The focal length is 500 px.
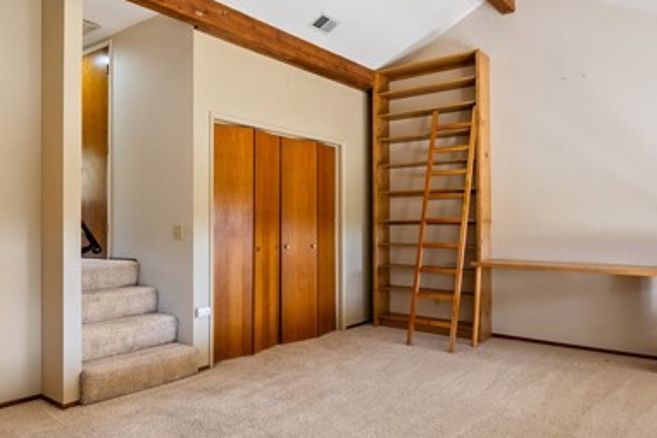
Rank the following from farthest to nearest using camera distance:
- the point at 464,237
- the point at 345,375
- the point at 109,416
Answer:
the point at 464,237 > the point at 345,375 > the point at 109,416

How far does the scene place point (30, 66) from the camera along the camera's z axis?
3.19m

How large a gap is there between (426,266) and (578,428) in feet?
8.18

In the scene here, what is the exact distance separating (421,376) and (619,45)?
319 cm

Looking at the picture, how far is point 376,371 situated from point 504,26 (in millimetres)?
3454

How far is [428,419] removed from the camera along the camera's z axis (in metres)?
2.80

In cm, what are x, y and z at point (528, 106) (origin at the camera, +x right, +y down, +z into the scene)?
(184, -103, 481)

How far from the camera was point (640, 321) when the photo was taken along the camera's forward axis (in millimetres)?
4209

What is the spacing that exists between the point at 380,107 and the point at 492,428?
374 centimetres

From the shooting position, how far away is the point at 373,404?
3.05 meters

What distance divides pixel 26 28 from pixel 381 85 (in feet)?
11.4

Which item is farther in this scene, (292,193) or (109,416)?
(292,193)

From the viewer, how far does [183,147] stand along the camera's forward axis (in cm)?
385

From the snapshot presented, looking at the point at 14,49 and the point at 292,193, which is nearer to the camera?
the point at 14,49

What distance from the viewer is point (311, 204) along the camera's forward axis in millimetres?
4951

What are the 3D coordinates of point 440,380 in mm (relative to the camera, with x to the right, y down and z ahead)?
(794, 1157, 3534)

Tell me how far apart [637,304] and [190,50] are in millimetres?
4126

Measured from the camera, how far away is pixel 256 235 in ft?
14.2

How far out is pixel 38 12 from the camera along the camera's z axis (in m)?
3.25

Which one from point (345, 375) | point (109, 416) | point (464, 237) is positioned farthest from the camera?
point (464, 237)

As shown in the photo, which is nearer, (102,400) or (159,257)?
(102,400)

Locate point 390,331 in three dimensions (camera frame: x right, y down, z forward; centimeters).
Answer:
(63, 118, 514)

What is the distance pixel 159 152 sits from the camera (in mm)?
4034
